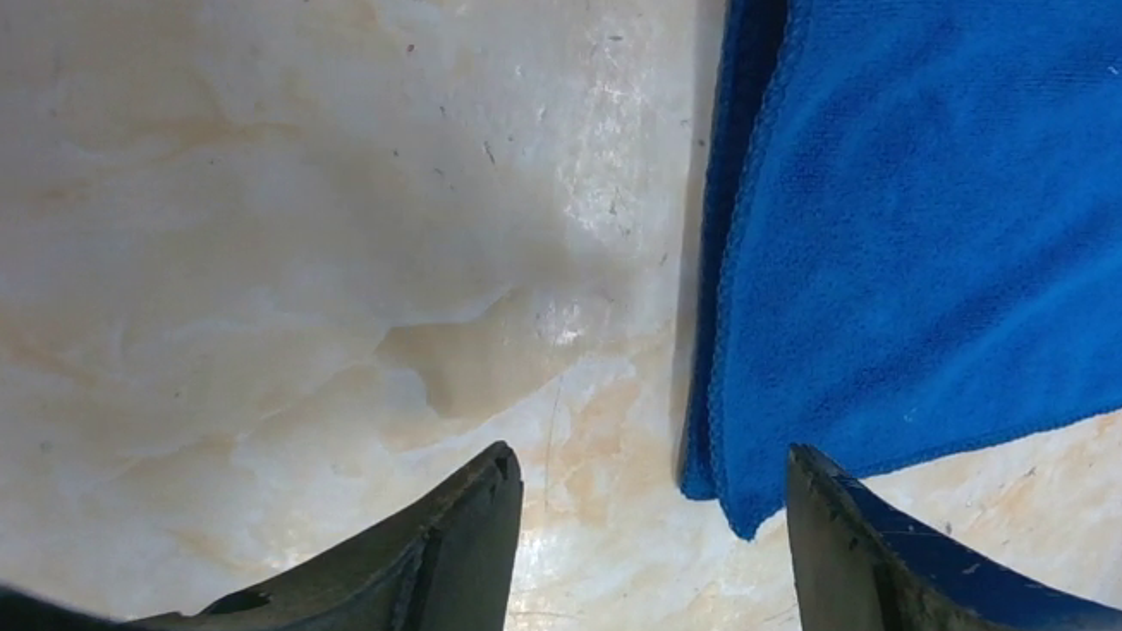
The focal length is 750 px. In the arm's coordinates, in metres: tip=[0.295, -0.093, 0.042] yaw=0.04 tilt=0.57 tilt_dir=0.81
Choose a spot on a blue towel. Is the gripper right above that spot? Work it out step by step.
Blue towel: pixel (1030, 196)
Spot straight below the gripper: (596, 394)
Gap right in the picture ≈ 0.127 m
Gap up in the picture ≈ 0.034 m
Picture right, in the arm's axes = (cos(yaw), sin(yaw)) = (cos(0.04), sin(0.04)) = (0.999, 0.040)
Picture up, in the arm's axes = (-sin(yaw), cos(yaw)) = (-0.040, 0.999)
Move = gap right · picture right + gap up · picture up = 0.127 · (0.999, 0.040) + 0.034 · (-0.040, 0.999) = (0.126, 0.039) m
Target = tip + move = (0.295, -0.093) + (0.126, 0.039) = (0.421, -0.054) m
Distance to move = √(0.126² + 0.039²) = 0.132 m
Lined up (within 0.02 m)? 0.132 ≥ 0.02, so no
